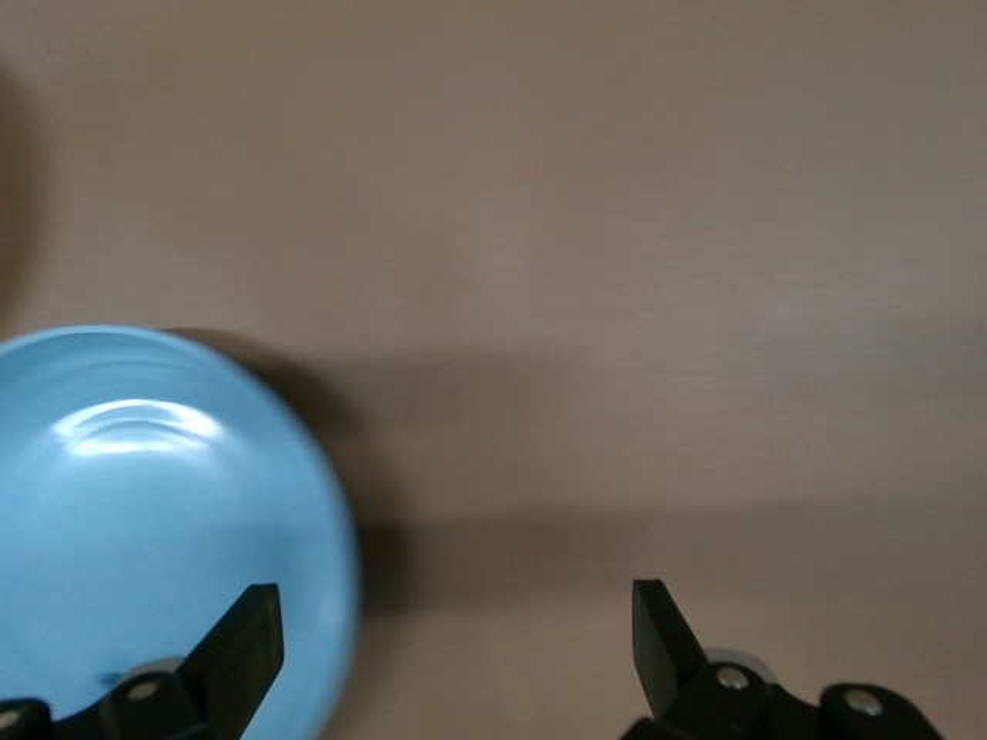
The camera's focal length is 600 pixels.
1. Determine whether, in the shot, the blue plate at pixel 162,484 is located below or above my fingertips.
above
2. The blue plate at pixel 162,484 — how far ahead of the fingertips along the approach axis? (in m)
0.084
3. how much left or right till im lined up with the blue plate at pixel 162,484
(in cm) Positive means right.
-12.7
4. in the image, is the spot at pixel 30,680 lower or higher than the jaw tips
lower
